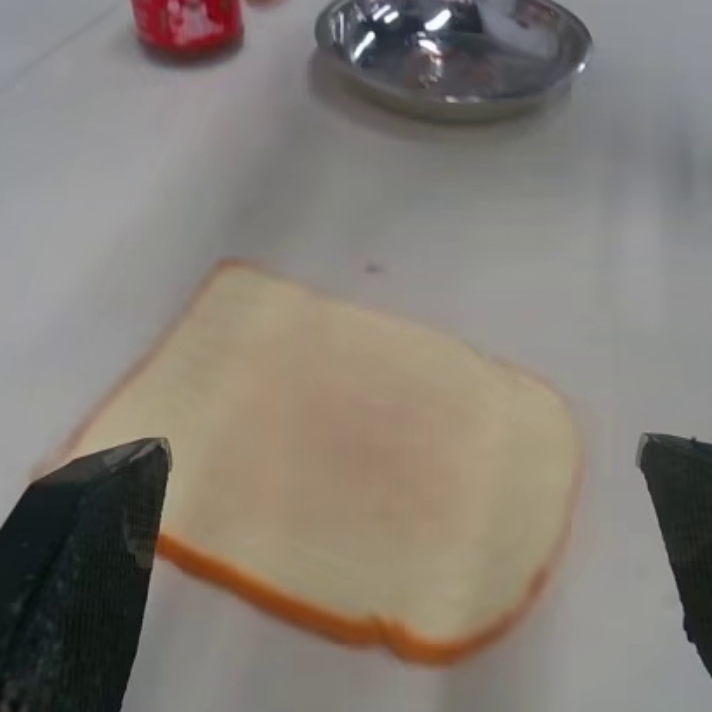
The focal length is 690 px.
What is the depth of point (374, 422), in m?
0.223
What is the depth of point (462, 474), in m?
0.210
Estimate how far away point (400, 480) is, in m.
0.210
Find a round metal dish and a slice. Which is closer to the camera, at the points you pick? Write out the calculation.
Round metal dish: pixel (454, 44), depth ≈ 37.9 cm
Slice: pixel (349, 481), depth ≈ 20.9 cm
Comparison: 20.9 < 37.9
Closer to the camera: slice
